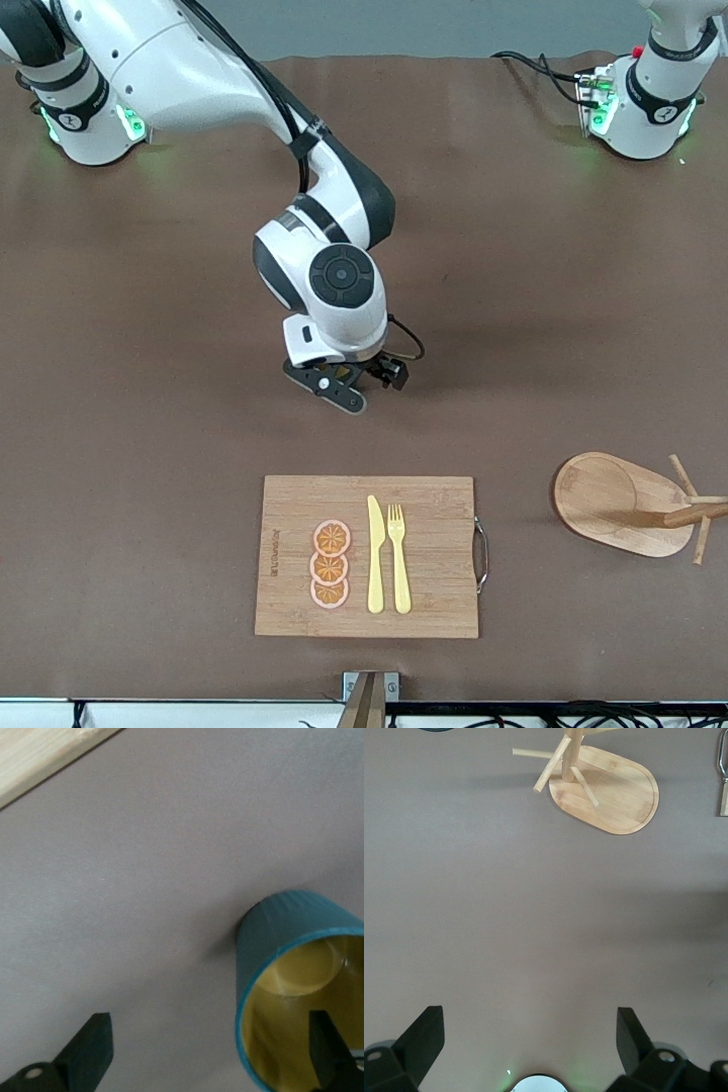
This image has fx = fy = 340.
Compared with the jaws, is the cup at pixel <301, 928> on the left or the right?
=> Right
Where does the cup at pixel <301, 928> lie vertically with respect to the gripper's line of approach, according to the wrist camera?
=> Up by 1.9 inches
